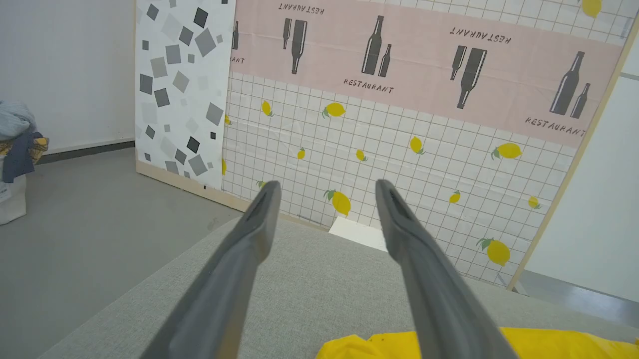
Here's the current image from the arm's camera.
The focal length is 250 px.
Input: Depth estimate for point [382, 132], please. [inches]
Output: 34.3 in.
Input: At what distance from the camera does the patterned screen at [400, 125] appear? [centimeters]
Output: 84.7 cm.
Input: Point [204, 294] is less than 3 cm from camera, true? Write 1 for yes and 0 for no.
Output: 0
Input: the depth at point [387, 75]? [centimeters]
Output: 81.9 cm.
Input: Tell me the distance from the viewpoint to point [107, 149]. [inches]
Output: 58.6 in.
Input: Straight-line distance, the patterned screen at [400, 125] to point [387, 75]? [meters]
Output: 0.173 m.
